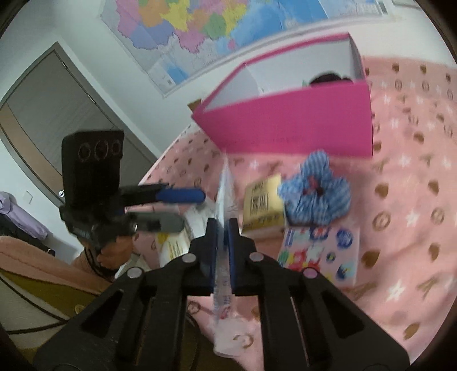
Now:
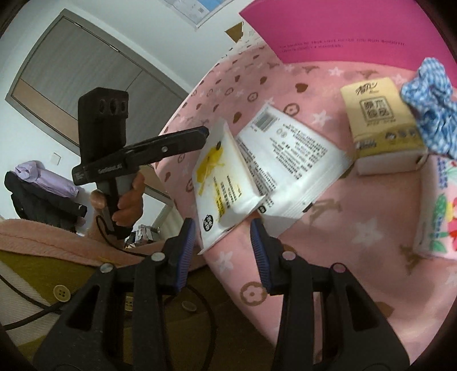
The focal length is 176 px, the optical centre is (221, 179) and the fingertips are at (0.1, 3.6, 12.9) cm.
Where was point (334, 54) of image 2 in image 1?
[256, 147]
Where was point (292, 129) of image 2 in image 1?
[214, 213]
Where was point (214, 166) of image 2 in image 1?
[169, 234]
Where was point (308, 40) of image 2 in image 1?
[237, 139]
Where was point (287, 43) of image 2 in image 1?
[223, 140]
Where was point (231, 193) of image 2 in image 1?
[178, 253]
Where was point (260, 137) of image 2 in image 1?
[196, 216]
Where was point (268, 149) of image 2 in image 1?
[200, 225]
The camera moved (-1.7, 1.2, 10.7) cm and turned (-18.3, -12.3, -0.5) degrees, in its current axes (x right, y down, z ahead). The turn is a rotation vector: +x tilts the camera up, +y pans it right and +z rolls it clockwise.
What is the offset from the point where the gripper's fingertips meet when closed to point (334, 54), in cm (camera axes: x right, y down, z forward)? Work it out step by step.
Match in image 1: (256, 147)
Lens distortion: too large to triangulate
Depth ≈ 13.4 cm
Right of the camera ≈ 13.2 cm
Down from the camera ≈ -14.6 cm
From the fingertips = (right, down, depth) − fingertips = (13.2, -14.6, 13.4) − (0.1, 3.6, 12.9) = (13.1, -18.2, 0.5) cm
Between the fingers? no
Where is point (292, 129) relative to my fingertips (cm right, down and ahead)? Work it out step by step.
Match in image 1: (214, 213)
Lens distortion: too large to triangulate
Depth ≈ 13.8 cm
Right of the camera ≈ 6.1 cm
Down from the camera ≈ -4.2 cm
From the fingertips = (right, down, depth) − fingertips = (6.1, -4.2, 13.8) − (0.1, 3.6, 12.9) = (6.0, -7.8, 0.9) cm
Between the fingers? no
